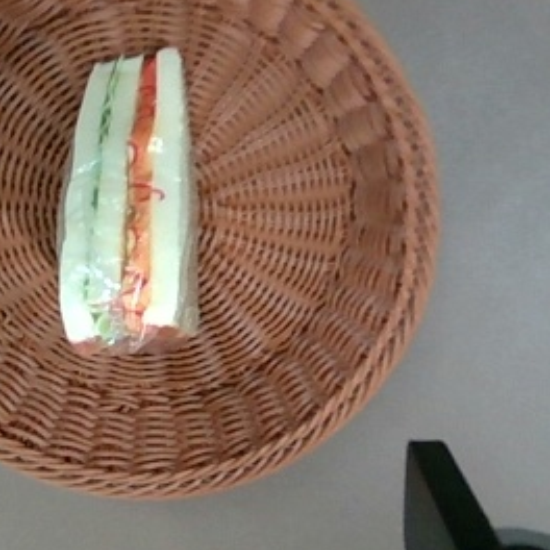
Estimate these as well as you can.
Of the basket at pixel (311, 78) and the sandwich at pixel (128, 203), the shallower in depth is the sandwich.
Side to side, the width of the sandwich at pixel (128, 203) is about 5.9cm.
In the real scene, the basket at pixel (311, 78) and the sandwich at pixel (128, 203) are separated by 12.5cm, point to point.
